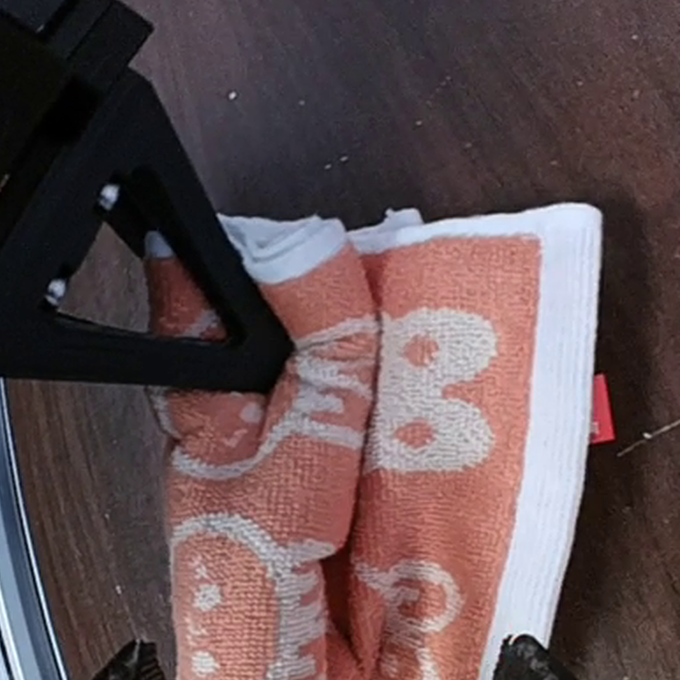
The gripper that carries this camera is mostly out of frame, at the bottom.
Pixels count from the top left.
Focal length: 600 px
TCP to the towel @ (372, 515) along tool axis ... 0.046 m
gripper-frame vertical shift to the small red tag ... Up by 0.021 m
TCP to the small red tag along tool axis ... 0.043 m
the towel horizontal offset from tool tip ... Right by 0.010 m
